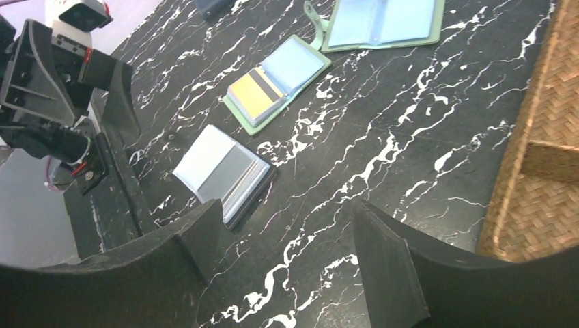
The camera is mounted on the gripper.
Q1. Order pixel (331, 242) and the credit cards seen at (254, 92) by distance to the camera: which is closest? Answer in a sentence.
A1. For pixel (331, 242) versus the credit cards seen at (254, 92), closer to the camera is pixel (331, 242).

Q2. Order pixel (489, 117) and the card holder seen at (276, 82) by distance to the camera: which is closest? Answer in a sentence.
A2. For pixel (489, 117) versus the card holder seen at (276, 82), closer to the camera is pixel (489, 117).

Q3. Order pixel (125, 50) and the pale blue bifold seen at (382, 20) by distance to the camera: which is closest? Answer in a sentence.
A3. For pixel (125, 50) versus the pale blue bifold seen at (382, 20), closer to the camera is the pale blue bifold seen at (382, 20).

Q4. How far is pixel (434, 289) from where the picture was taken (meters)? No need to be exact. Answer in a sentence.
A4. Looking through the camera, pixel (434, 289) is about 0.06 meters away.

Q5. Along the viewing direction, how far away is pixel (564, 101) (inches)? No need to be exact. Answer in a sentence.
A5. In camera coordinates, pixel (564, 101) has a depth of 11 inches.

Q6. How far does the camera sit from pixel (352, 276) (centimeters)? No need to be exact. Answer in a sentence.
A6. The camera is separated from pixel (352, 276) by 31 centimeters.

